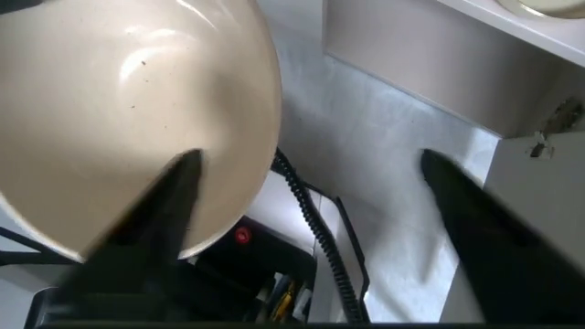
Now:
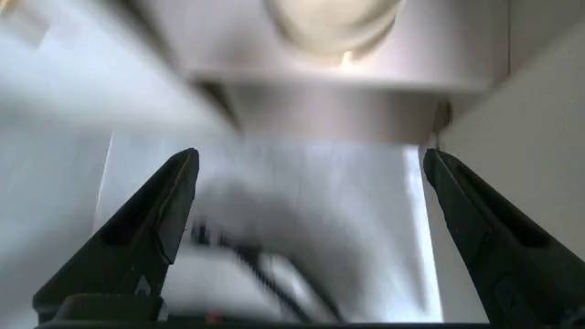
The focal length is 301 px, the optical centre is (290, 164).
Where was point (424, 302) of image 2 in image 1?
[426, 276]
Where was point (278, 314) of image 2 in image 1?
[310, 248]
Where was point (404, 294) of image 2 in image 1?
[410, 264]
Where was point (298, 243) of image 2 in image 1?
[330, 182]
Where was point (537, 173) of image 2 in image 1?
out of view
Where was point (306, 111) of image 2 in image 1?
[405, 51]
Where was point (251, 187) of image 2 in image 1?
[303, 109]
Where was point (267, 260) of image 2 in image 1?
[317, 195]
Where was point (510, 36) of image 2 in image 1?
out of view
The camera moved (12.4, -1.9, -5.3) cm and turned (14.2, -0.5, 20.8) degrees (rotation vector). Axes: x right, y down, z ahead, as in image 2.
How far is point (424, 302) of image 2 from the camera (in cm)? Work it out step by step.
Match in image 1: (426, 276)
Lens distortion: small
Without the rotation = (426, 276) rotated by (-14.2, 0.5, -20.8) degrees = (493, 304)
Shift in x = 493 - 424 = 69 px
Pixels from centre = 493 - 290 = 203 px
Depth = (focal length * move right - pixels from centre * move ahead) / shift = (301 * 12.4 - 203 * (-5.3)) / 69 = (3732.4 - (-1075.9)) / 69 = 4808.3 / 69 = 69.7 cm
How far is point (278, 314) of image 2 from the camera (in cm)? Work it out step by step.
Match in image 1: (310, 248)
Lens distortion: small
Without the rotation = (310, 248) rotated by (-14.2, 0.5, -20.8) degrees = (361, 320)
Shift in x = 361 - 278 = 83 px
Pixels from centre = 361 - 290 = 71 px
Depth = (focal length * move right - pixels from centre * move ahead) / shift = (301 * 12.4 - 71 * (-5.3)) / 83 = (3732.4 - (-376.3)) / 83 = 4108.7 / 83 = 49.5 cm
